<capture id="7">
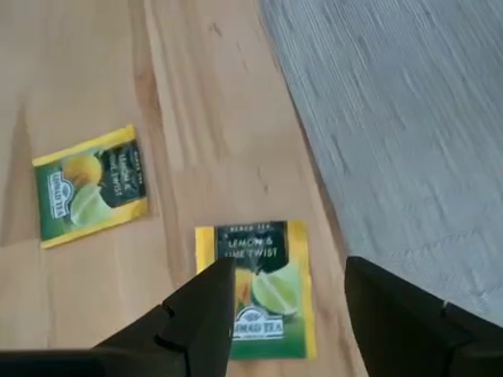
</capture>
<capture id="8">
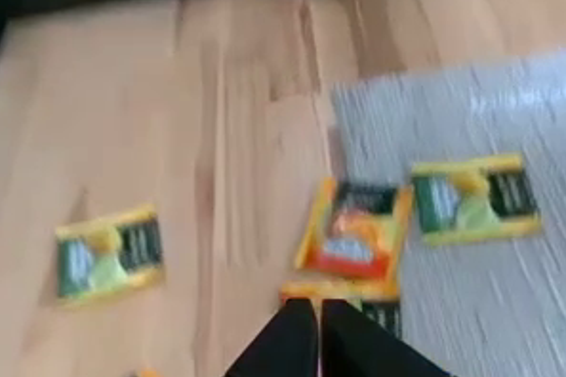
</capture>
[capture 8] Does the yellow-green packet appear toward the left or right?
Right
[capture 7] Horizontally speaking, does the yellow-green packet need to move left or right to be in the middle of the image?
Right
